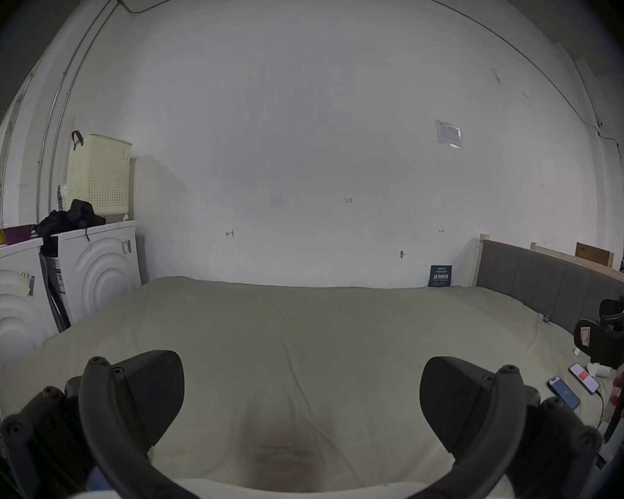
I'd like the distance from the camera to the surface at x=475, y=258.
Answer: 46.5 inches.
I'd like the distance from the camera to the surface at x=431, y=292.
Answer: 41.9 inches.
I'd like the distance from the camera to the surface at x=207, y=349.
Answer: 20.0 inches.
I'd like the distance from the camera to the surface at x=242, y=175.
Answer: 42.1 inches.
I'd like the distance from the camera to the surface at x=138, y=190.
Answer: 41.1 inches.
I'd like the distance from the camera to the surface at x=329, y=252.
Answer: 45.7 inches.
